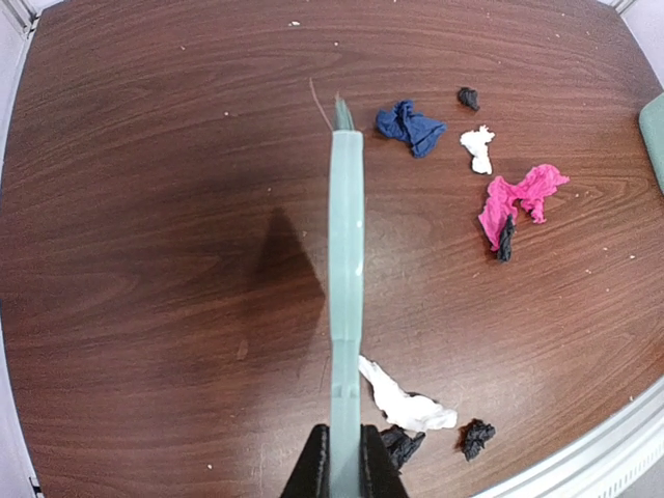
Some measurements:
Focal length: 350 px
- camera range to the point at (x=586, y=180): 0.355 meters
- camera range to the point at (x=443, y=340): 0.294 meters
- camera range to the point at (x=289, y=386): 0.269 meters
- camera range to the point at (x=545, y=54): 0.387 meters
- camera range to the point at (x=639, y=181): 0.377 meters
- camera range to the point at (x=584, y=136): 0.368 meters
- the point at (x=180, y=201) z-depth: 0.281 meters
